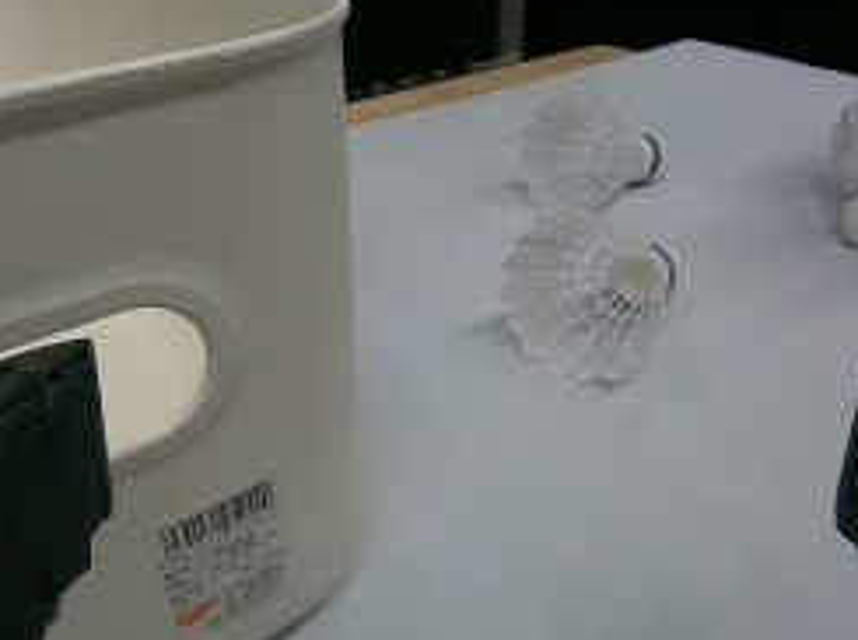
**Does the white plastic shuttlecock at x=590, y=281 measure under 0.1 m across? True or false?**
true

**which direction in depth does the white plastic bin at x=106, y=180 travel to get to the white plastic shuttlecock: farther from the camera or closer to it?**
farther

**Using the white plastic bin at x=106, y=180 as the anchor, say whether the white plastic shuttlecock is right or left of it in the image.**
right

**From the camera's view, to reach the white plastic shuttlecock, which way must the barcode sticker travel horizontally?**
right

